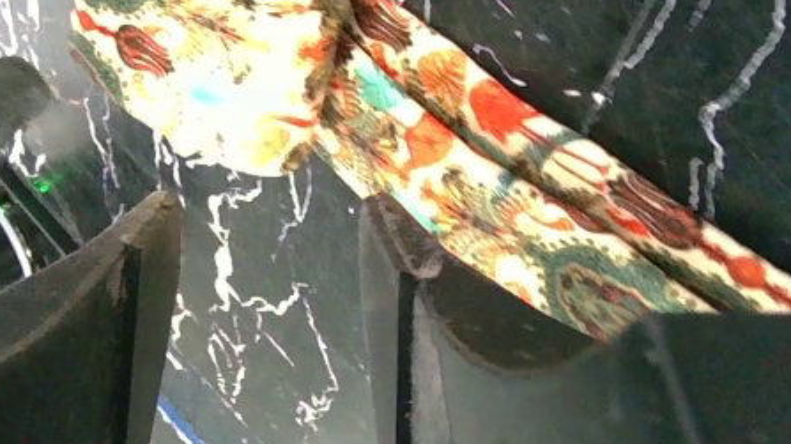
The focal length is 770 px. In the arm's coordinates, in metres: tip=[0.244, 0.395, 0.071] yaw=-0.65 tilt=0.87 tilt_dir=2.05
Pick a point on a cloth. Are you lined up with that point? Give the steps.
Cloth: pixel (239, 39)
Going straight down, the gripper lands at: (403, 132)
Error right in the image: about -0.027 m
Error up in the image: about 0.021 m
Image right, in the arm's axes = (cos(yaw), sin(yaw)) = (cos(-0.65), sin(-0.65)) = (0.796, -0.605)
Image up, in the arm's axes = (-sin(yaw), cos(yaw)) = (0.605, 0.796)
Move = error right * image right + error up * image up = -0.027 * (0.796, -0.605) + 0.021 * (0.605, 0.796) = (-0.009, 0.033) m
Target = tip + move = (0.244, 0.395) + (-0.009, 0.033) = (0.235, 0.428) m
Length of the move = sqrt((-0.009)^2 + 0.033^2) = 0.034 m
Lined up (within 0.02 m)? 0.034 >= 0.02, so no
